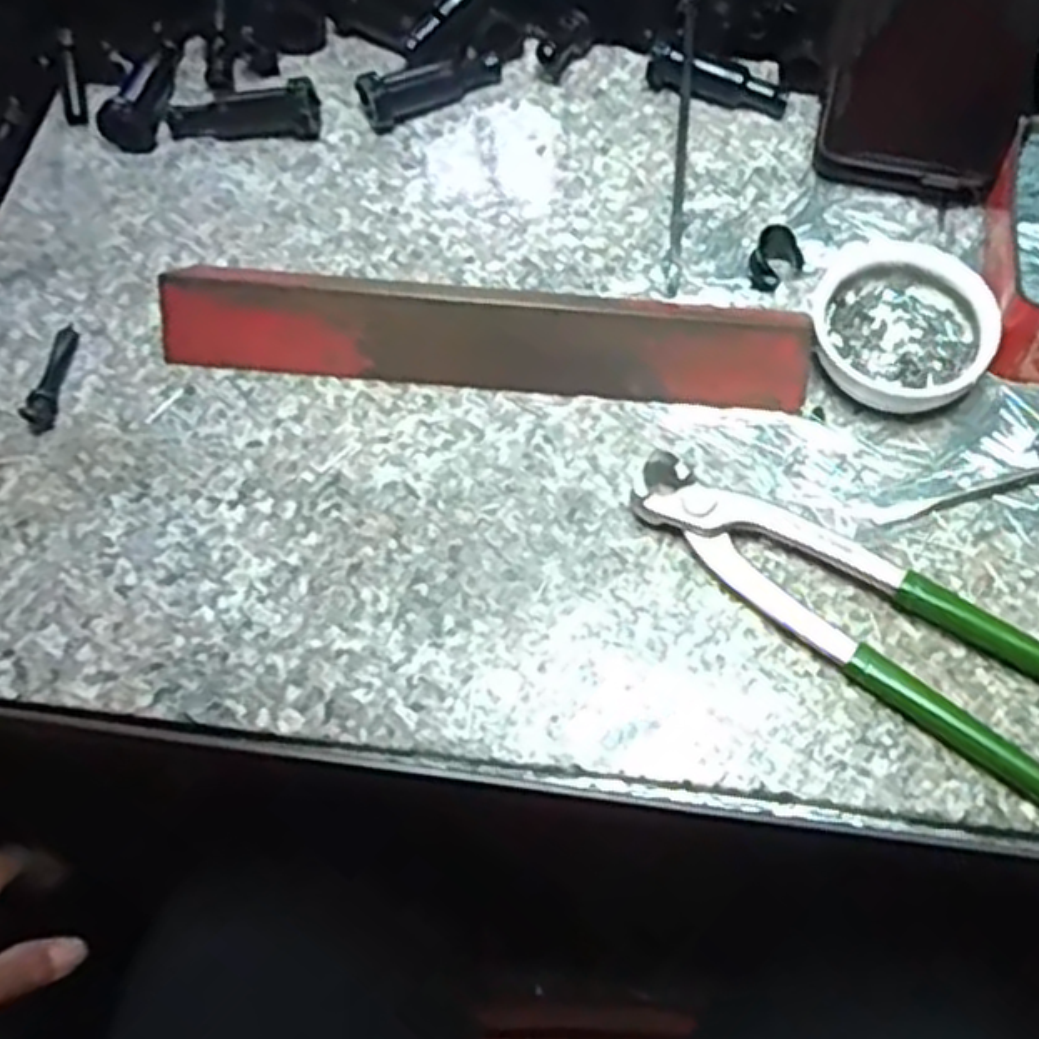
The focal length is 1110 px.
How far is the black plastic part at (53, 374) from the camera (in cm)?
44.8
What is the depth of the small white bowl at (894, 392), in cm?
44.8
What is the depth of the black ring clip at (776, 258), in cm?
46.3
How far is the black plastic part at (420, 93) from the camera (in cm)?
51.4
